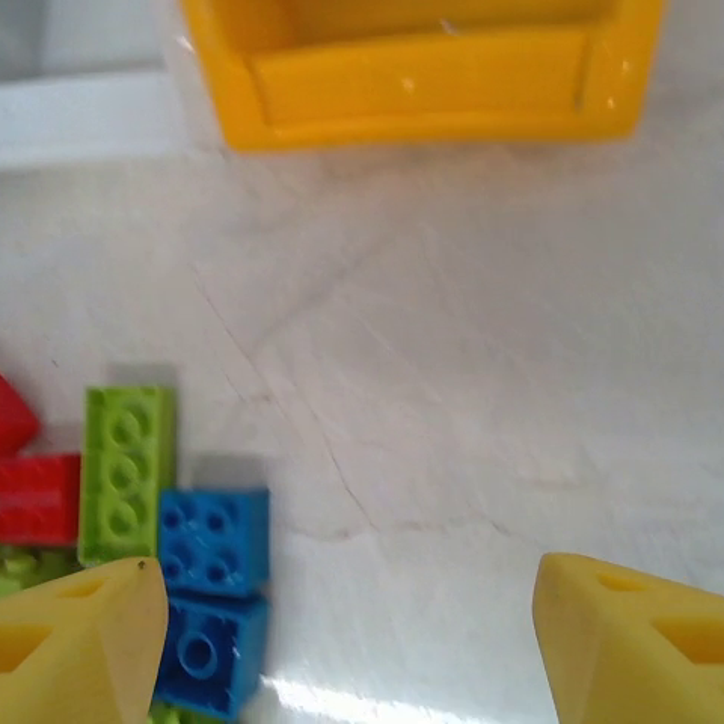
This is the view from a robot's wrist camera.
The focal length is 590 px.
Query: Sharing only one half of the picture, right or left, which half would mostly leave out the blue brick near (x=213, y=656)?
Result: right
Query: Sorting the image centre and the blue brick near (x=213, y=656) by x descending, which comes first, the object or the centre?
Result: the centre
